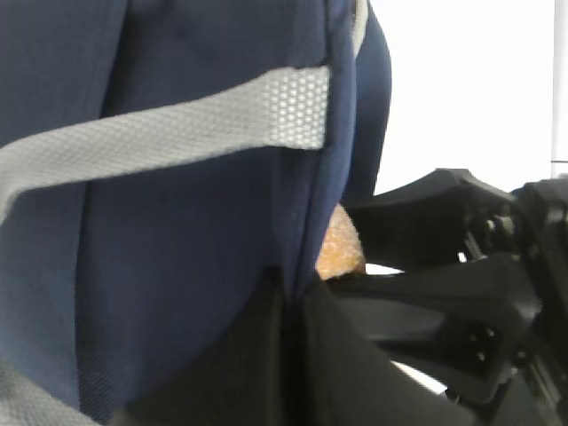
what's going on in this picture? a black gripper is next to a navy fabric item with grey straps, and a bit of something orange-brown shows between them.
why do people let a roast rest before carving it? resting helps the meat hold on to its juices when it's cut.
From the camera, how far is the grey strap at (x=168, y=133), in inches? about 4 inches
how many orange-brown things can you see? there's just one, and it's partly hidden.
Which is closest to the camera between the surface at (x=540, y=174) and the surface at (x=169, y=301)? the surface at (x=169, y=301)
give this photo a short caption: gripper beside navy fabric with grey straps
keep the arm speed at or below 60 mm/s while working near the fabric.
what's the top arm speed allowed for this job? the top arm speed is 60 mm/s.
